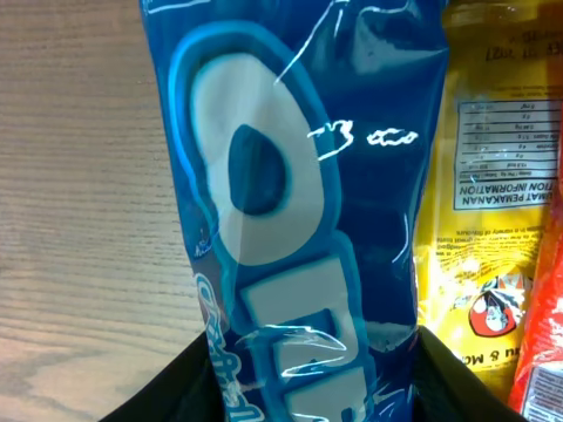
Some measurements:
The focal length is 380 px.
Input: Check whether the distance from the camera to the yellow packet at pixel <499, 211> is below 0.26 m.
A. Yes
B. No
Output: A. Yes
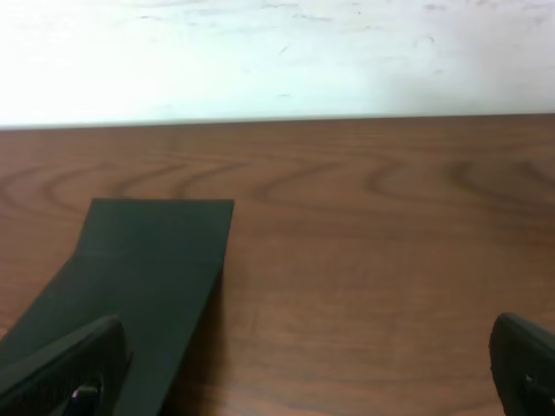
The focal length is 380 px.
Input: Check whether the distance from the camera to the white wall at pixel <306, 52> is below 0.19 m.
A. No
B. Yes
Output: A. No
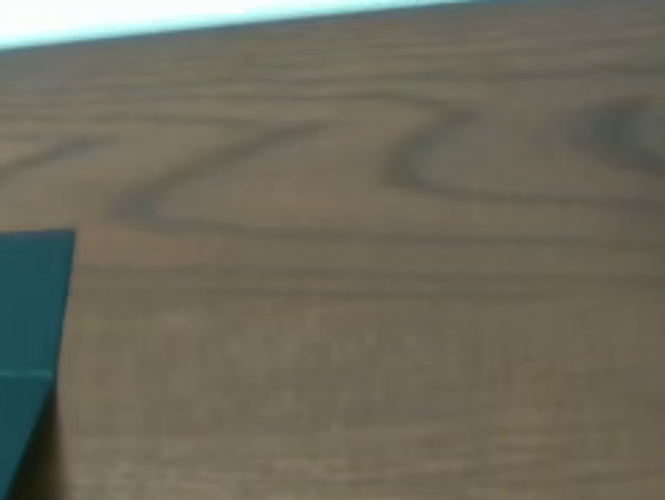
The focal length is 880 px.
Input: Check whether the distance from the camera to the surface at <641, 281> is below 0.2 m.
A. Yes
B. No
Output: B. No
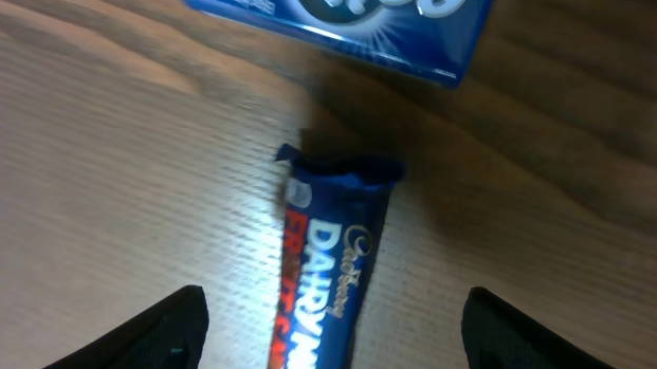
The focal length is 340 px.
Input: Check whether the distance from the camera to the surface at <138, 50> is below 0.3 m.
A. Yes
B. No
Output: A. Yes
